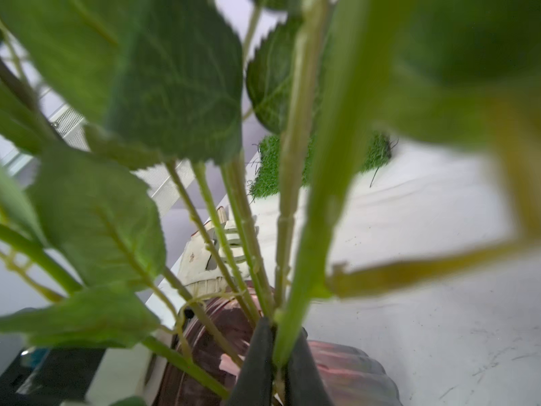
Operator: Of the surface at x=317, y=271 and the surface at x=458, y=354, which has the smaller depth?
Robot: The surface at x=317, y=271.
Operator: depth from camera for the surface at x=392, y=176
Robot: Around 0.395 metres.
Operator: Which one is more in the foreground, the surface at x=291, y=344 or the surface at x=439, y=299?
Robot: The surface at x=291, y=344.
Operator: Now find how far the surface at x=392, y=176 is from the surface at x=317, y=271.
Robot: Around 0.396 metres.
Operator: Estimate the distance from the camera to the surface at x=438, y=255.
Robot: Around 0.287 metres.
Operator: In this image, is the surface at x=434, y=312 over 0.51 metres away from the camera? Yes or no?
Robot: No.
